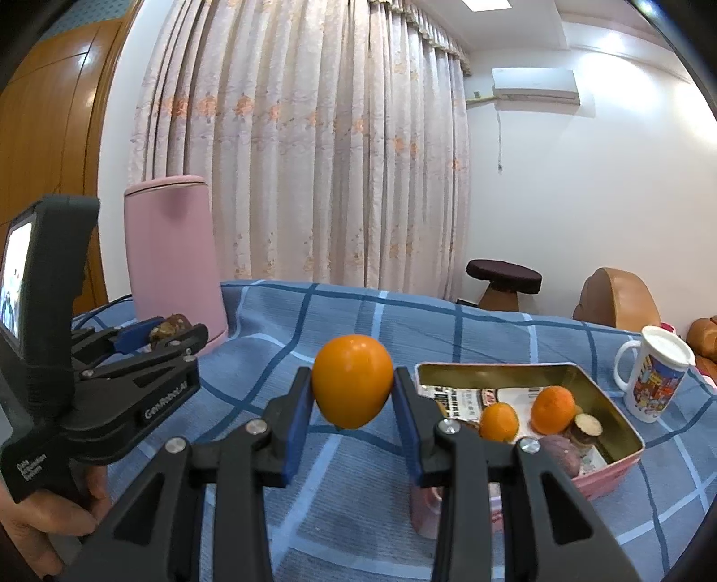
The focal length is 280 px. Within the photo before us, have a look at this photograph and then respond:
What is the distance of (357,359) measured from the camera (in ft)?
0.340

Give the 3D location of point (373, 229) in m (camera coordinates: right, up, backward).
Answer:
(0.133, 0.430, -1.497)

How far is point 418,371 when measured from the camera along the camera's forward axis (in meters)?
0.244

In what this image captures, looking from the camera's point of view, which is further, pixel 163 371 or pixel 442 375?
pixel 442 375

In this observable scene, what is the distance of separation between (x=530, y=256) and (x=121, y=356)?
263.4 cm

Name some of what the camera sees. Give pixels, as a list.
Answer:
- pink tin [623, 430]

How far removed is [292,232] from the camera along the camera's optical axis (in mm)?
1219

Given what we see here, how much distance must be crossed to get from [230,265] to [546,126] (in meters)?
2.621

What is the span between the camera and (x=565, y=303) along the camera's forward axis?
1.864 meters

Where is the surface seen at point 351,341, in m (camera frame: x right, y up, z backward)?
(0.001, -0.014, -0.110)

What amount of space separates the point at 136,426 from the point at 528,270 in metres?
2.333

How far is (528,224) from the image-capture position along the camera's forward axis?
1968 mm

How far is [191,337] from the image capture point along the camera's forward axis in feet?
0.540

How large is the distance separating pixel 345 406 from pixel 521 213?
8.435 ft

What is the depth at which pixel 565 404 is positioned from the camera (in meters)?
0.176

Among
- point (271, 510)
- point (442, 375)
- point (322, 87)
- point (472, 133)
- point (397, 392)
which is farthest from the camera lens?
point (472, 133)

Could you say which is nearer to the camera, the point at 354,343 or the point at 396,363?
the point at 354,343

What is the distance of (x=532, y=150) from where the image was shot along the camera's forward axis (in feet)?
5.611
